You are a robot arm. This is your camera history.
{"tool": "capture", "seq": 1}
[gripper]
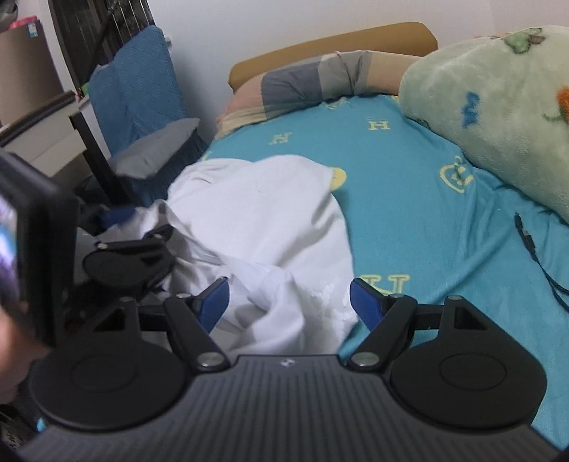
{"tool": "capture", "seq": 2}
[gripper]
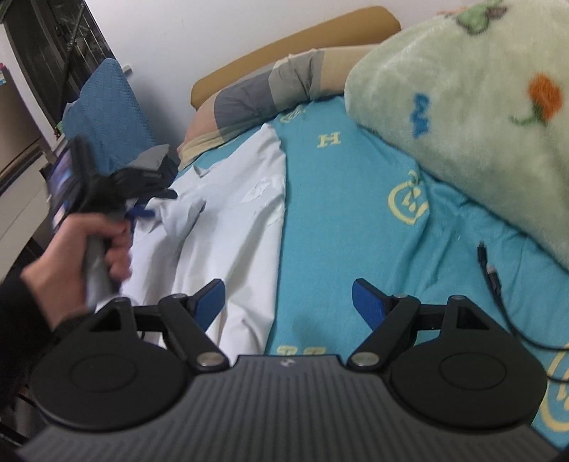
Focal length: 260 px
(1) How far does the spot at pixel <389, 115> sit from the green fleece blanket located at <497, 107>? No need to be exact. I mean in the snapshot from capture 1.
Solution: 10 inches
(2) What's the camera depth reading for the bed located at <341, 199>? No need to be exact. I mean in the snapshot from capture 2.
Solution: 12 inches
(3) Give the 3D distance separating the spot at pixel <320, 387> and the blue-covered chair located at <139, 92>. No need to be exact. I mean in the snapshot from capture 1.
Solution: 50 inches
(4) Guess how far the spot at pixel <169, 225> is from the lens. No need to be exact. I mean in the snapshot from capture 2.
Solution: 15 inches
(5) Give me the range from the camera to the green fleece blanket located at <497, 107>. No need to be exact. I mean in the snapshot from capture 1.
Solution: 9 inches
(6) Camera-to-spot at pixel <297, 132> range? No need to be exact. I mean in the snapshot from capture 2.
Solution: 20 inches
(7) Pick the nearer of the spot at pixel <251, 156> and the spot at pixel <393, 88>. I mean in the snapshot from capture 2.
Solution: the spot at pixel <393, 88>
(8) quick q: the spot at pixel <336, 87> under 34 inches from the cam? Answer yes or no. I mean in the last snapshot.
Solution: yes
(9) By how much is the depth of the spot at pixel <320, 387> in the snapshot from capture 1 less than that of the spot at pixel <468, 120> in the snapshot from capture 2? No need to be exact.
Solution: 6 inches
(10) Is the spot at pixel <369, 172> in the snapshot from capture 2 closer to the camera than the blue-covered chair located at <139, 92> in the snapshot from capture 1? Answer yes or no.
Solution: yes
